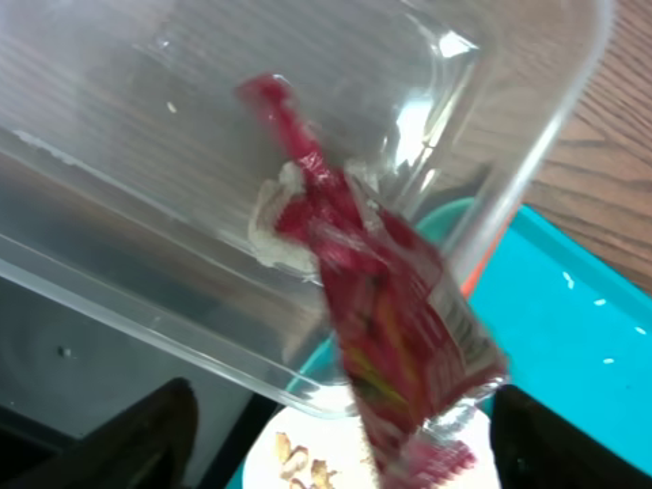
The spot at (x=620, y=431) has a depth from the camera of 29 cm.
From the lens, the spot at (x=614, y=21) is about 22 cm away.
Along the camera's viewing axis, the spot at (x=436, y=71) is 23 cm out.
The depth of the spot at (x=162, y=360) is 29 cm.
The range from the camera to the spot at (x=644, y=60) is 22 cm.
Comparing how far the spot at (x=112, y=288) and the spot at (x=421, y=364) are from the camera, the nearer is the spot at (x=421, y=364).
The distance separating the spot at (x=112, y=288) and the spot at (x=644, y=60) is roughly 33 cm.
